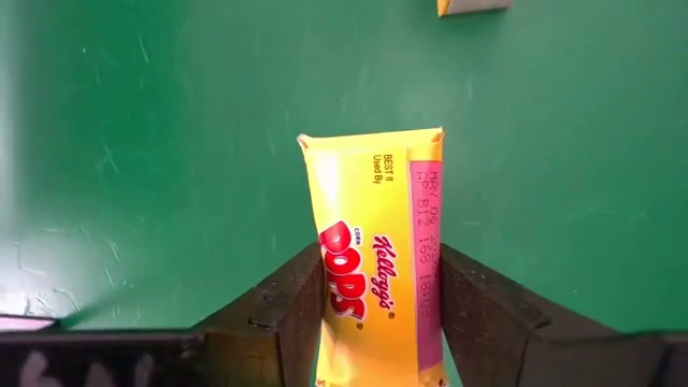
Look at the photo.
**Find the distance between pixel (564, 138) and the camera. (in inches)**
8.3 inches.

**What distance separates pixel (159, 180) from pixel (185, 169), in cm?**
2.0 centimetres.

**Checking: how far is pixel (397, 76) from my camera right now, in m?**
0.218 metres.

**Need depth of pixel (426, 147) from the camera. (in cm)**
8.7 centimetres.

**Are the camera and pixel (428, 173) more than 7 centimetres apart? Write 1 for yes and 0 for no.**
1

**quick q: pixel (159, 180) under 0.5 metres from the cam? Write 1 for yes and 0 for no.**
1

